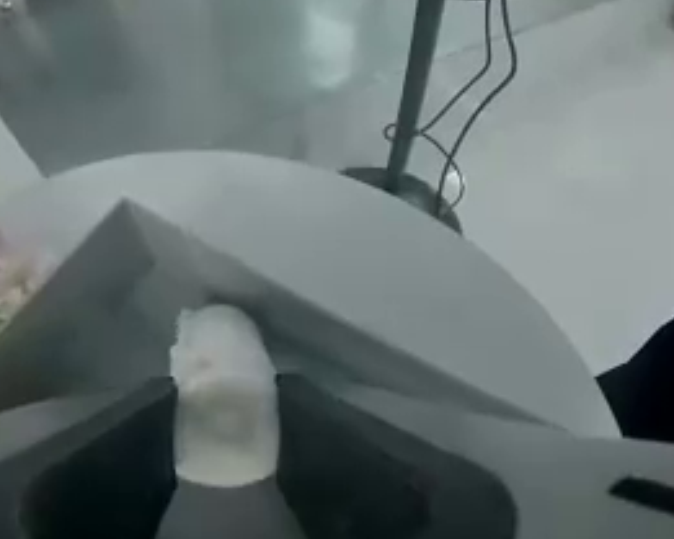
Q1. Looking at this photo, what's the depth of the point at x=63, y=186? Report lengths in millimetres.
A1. The depth is 230 mm.

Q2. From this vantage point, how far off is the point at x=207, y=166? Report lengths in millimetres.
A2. It's 246 mm away.

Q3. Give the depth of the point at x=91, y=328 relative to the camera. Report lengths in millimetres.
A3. It's roughly 166 mm from the lens.

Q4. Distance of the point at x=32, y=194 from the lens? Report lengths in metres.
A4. That's 0.22 m.

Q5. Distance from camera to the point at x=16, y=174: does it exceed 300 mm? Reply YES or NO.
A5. YES

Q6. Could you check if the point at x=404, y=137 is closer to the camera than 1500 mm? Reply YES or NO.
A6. YES

